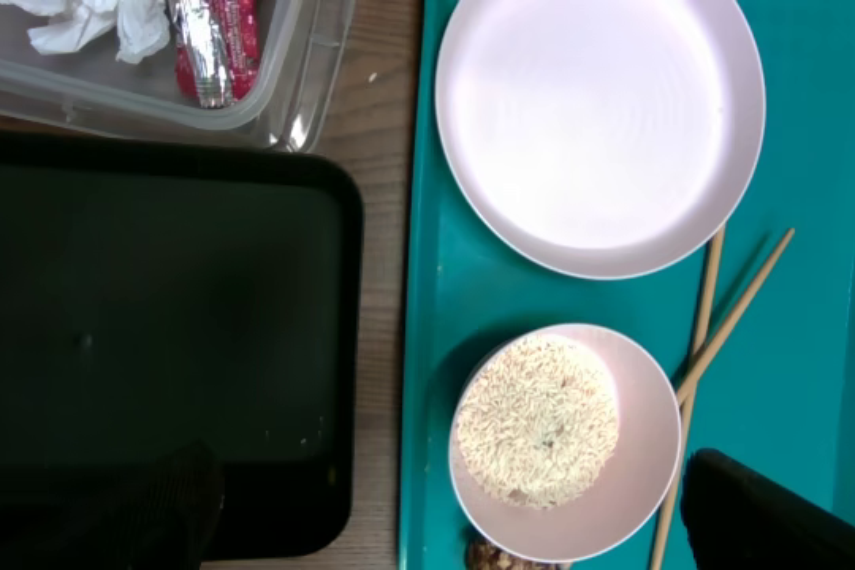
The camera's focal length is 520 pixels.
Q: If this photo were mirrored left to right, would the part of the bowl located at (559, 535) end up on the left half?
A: Yes
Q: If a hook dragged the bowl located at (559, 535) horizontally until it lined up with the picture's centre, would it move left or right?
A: Left
